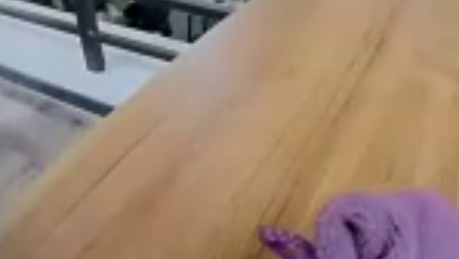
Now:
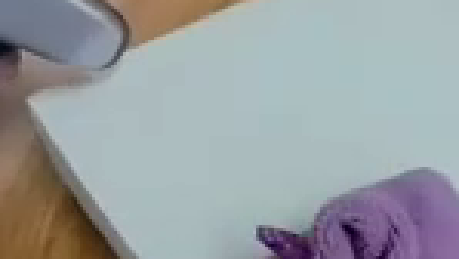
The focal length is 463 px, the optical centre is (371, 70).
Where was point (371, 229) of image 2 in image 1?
on the gripper
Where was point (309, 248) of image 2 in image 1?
on the gripper
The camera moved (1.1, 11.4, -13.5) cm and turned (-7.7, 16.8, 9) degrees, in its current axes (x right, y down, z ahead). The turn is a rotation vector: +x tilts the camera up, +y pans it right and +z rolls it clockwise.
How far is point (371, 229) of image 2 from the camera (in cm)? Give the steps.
In image 1: it moves with the camera, so can't triangulate
Estimated depth ≈ 10.8 cm
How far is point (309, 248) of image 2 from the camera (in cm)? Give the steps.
In image 1: it moves with the camera, so can't triangulate
Estimated depth ≈ 10.4 cm
